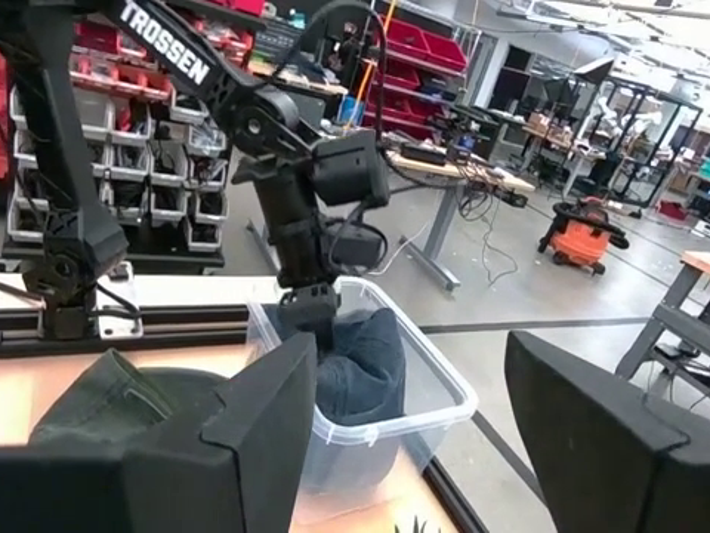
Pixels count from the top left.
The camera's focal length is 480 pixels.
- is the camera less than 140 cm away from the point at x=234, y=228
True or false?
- False.
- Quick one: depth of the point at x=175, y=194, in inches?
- 92.0 in.
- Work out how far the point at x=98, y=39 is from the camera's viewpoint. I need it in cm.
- 192.5 cm.
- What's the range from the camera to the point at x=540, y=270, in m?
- 4.125 m.
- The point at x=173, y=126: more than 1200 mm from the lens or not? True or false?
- True.
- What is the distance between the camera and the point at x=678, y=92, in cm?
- 550.7 cm.
